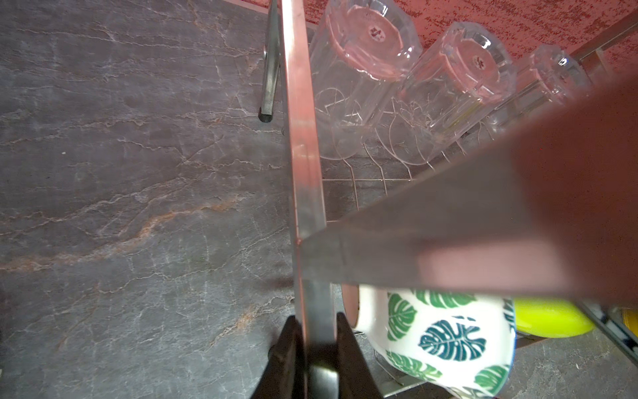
Quick sanity check: pixel (155, 255) more than 120 mm out from the camera? (Y/N)
Y

What's the as-the-crow-flies distance from pixel (155, 255) to pixel (73, 77)?
Going straight from pixel (155, 255) to pixel (73, 77) covers 176 mm.

Check which of pixel (67, 226) and pixel (147, 139) is farther from the camera.
Checking pixel (67, 226) against pixel (147, 139), the farther from the camera turns out to be pixel (147, 139).

depth from camera for pixel (185, 108)
The distance from the camera to pixel (185, 108) is 234 mm.

the depth at pixel (314, 386)?
The distance between the camera and pixel (314, 386) comes out to 76 mm.

